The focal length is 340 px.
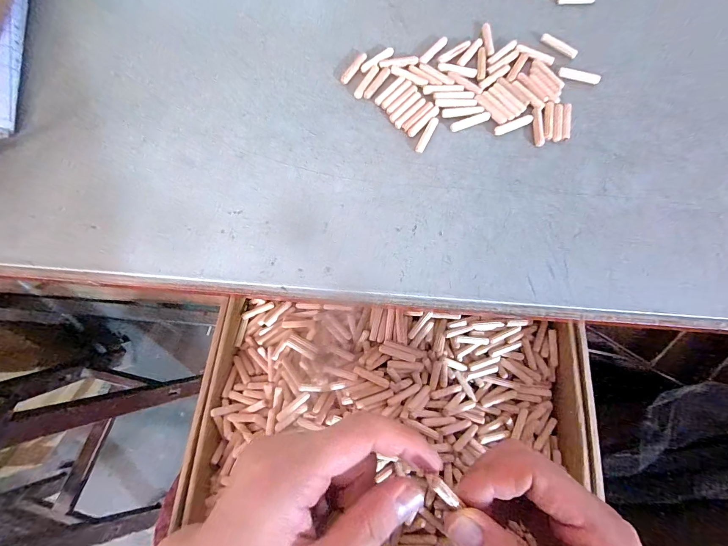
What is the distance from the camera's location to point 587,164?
0.234 m

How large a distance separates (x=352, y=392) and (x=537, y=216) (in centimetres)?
18.3

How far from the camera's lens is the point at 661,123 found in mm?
242

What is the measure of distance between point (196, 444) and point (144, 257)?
0.489ft

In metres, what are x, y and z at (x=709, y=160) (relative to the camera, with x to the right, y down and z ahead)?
(0.242, -0.079, 0.235)

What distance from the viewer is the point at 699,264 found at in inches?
8.41

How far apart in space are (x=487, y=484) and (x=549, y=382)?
137mm

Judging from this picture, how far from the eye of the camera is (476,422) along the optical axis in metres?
0.270

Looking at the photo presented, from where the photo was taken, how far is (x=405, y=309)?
280 millimetres

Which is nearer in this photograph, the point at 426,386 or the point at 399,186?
the point at 399,186

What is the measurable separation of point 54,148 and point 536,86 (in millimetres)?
353

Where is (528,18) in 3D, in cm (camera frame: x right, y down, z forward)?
(13.1, -20.2, 26.7)

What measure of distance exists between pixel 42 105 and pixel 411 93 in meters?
0.274

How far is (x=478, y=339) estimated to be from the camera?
0.926 ft

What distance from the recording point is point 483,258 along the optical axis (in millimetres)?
215

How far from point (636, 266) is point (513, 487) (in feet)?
0.516

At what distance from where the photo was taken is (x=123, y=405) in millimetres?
754

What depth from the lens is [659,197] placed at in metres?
0.228

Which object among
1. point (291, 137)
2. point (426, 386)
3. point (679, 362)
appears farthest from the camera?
point (679, 362)

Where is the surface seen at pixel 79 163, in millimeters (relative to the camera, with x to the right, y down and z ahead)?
(-202, -78, 239)

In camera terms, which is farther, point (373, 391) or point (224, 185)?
point (373, 391)

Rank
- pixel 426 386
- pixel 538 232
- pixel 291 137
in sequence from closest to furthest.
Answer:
pixel 538 232
pixel 291 137
pixel 426 386
